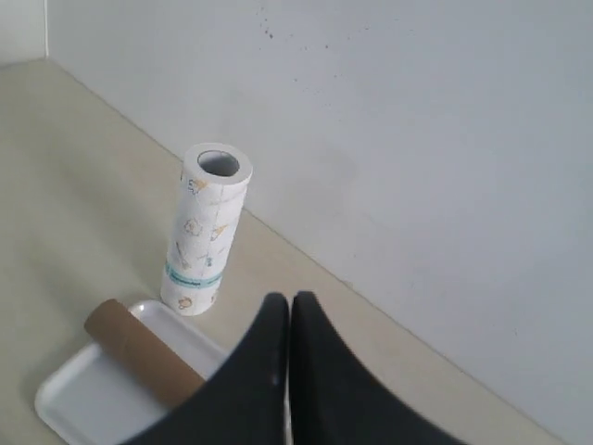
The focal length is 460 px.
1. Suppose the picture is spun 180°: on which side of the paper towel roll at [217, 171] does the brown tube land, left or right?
Right
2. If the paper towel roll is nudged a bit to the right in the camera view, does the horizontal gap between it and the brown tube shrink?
No
